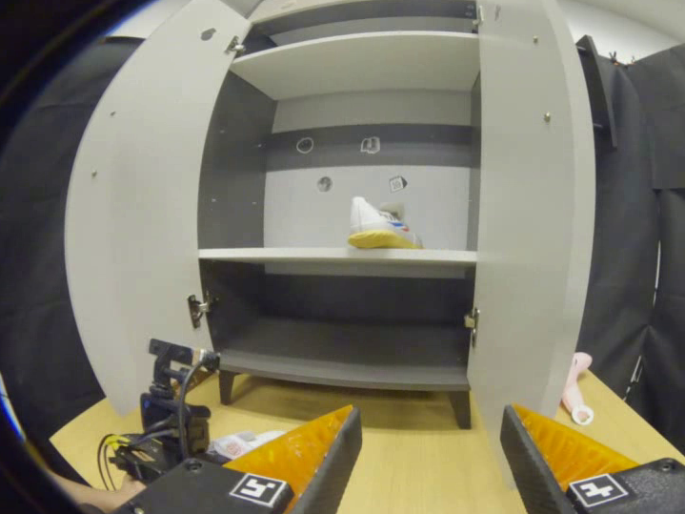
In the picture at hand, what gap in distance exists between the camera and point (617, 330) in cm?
71.0

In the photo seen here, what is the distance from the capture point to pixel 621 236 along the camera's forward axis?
2.247 ft

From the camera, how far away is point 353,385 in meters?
0.411

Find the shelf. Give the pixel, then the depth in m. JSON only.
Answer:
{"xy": [292, 255], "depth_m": 0.448}

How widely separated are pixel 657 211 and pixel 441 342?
0.952 meters

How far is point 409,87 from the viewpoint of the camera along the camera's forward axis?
24.75 inches

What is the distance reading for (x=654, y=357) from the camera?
594 millimetres

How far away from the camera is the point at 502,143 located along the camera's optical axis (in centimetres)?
27.1

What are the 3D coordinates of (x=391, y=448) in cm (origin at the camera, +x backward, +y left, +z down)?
(-38.2, -5.5, 33.2)

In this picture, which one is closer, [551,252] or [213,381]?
[551,252]

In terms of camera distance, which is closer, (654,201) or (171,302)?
(171,302)

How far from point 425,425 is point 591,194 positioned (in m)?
0.477

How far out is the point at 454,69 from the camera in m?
0.497

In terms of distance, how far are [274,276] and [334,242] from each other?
17.3cm

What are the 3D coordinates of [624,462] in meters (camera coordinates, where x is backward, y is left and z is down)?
(-0.044, -0.087, 0.077)

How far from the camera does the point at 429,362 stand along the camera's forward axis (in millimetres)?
446

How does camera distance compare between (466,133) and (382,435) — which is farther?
(466,133)

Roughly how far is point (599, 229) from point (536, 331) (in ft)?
2.862
